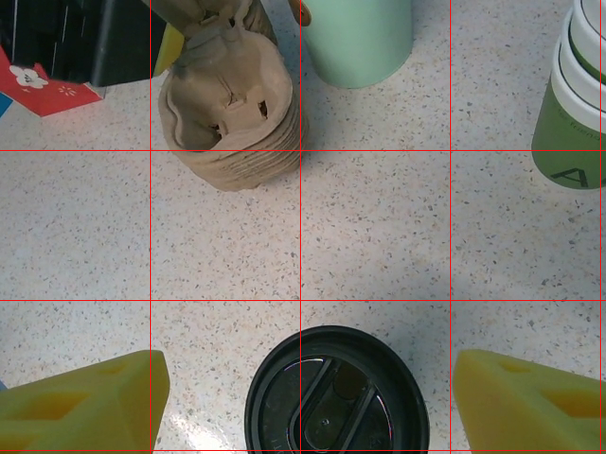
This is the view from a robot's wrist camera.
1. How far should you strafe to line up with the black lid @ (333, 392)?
right by 12 millimetres
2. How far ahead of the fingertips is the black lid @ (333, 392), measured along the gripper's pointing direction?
52 millimetres
